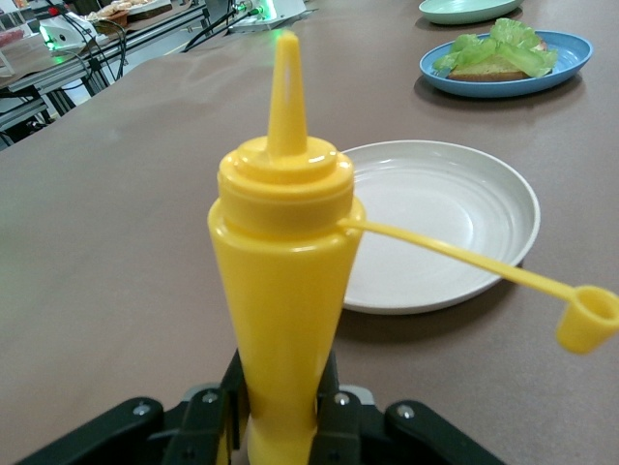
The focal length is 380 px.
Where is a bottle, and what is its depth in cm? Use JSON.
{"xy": [284, 254], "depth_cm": 8.7}
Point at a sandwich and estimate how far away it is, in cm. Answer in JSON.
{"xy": [513, 53], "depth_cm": 44.7}
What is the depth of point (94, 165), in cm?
52.5
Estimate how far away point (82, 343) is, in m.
0.275
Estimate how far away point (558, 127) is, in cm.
37.3
